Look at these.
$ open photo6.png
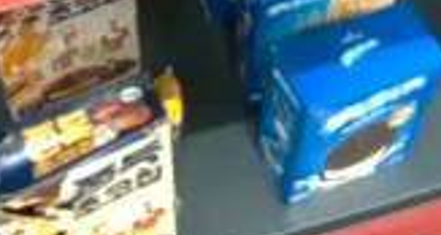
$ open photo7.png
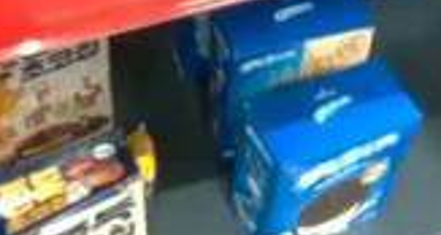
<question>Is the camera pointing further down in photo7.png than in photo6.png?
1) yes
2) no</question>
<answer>2</answer>
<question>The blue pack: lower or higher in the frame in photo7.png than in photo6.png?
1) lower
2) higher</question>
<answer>1</answer>
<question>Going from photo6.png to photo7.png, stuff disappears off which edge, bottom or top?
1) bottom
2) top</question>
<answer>1</answer>
